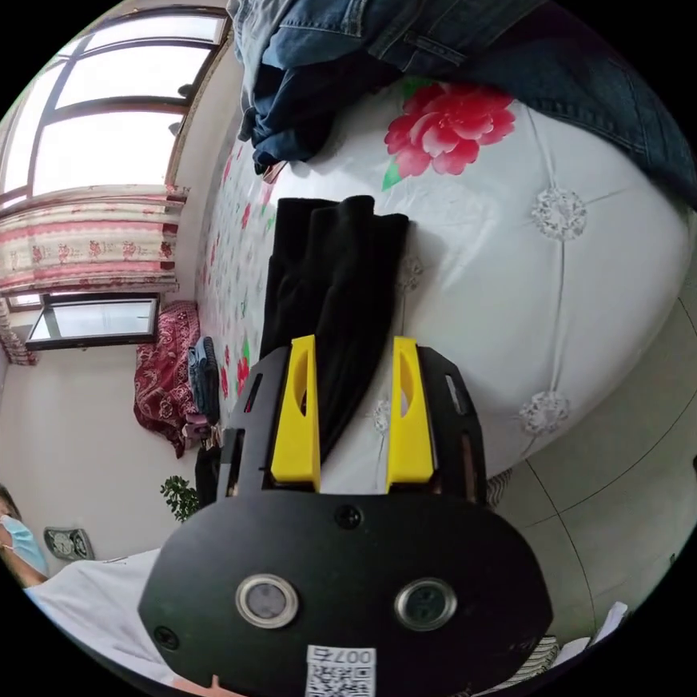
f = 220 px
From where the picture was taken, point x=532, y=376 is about 0.12 meters away.
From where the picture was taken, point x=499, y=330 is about 0.14 meters away.
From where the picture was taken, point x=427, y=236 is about 0.18 meters away.
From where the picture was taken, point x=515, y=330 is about 0.13 meters away.
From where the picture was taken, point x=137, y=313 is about 1.76 meters away.
